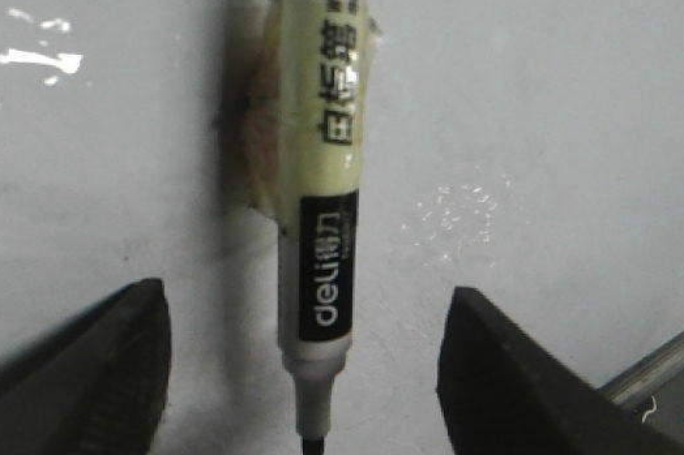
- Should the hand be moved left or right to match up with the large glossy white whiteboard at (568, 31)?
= right
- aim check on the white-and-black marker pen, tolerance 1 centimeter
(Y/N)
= N
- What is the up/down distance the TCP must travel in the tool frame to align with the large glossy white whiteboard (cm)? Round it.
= 4 up
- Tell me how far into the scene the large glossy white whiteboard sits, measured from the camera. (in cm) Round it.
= 19
